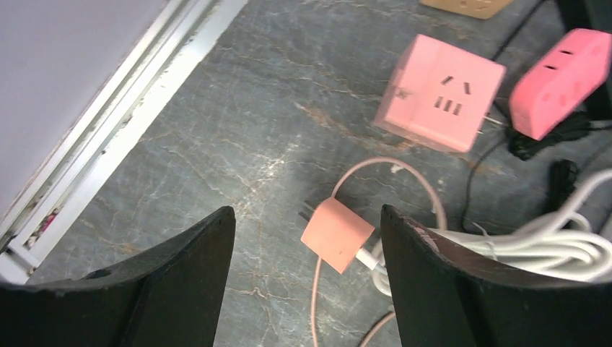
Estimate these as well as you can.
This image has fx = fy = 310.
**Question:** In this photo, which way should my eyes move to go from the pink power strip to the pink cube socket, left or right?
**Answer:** Left.

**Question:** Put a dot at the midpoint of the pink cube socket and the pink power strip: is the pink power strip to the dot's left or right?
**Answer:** Right.

